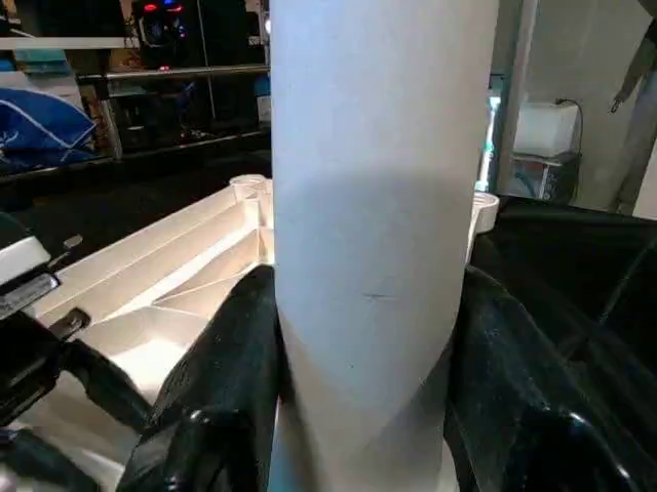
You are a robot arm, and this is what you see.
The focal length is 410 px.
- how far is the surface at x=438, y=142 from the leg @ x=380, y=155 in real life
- 11 mm.
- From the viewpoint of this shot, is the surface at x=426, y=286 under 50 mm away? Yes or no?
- No.
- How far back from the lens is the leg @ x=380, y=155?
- 71 mm.
